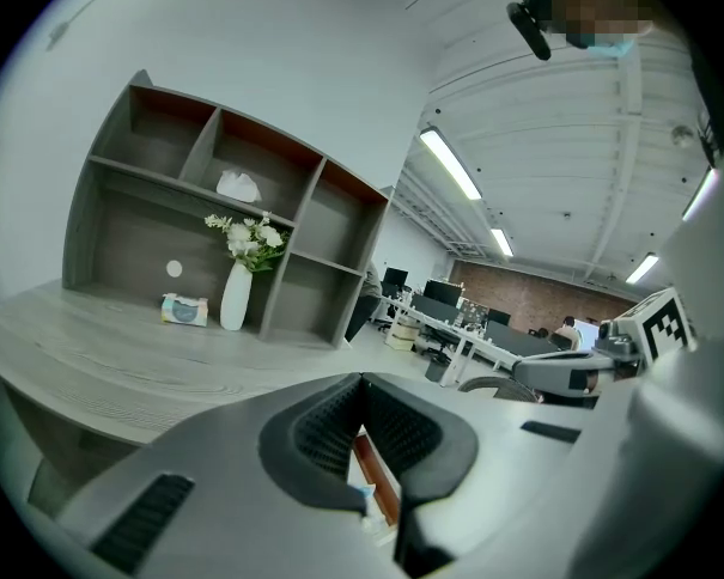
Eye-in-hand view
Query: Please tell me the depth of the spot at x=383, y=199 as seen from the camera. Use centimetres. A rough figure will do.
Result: 57 cm
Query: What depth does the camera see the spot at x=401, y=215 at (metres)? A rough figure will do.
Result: 4.17 m
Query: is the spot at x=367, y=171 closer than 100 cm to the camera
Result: Yep
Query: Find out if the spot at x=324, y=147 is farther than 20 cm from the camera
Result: Yep
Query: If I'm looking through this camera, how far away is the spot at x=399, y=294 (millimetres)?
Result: 3241 mm
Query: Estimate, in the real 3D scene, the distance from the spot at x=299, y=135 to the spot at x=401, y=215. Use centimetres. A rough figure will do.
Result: 410 cm
